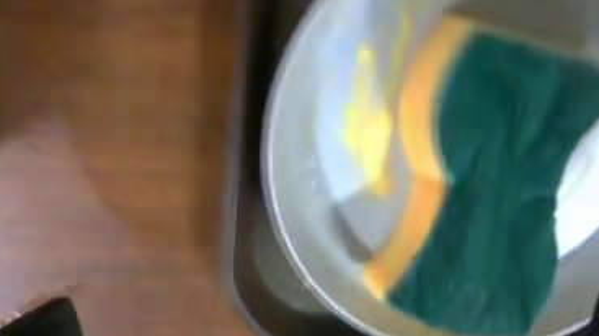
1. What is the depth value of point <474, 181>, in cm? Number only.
18.4
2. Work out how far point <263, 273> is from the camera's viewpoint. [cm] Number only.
22.8
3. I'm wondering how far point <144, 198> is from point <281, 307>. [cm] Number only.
7.5
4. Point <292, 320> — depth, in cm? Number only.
23.7
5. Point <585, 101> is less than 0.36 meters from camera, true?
yes
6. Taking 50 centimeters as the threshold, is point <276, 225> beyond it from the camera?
no
